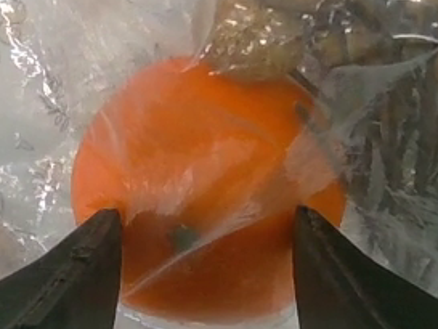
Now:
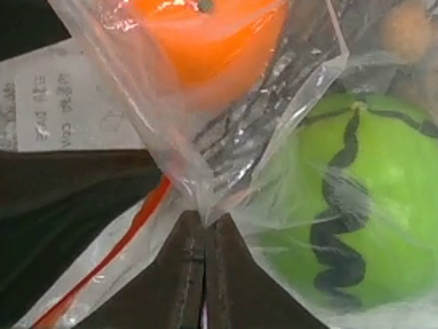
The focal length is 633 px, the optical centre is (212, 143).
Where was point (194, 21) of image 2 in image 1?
hidden
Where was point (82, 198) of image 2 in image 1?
moved
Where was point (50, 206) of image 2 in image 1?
moved
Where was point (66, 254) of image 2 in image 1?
moved
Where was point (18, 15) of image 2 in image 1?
moved
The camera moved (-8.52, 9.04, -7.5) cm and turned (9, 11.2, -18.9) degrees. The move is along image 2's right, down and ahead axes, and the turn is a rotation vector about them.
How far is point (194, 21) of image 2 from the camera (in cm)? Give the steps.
Match in image 1: hidden, so can't triangulate
Estimated depth ≈ 22.2 cm
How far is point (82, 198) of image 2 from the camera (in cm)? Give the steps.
Match in image 1: it moved, so can't triangulate
Estimated depth ≈ 17.7 cm
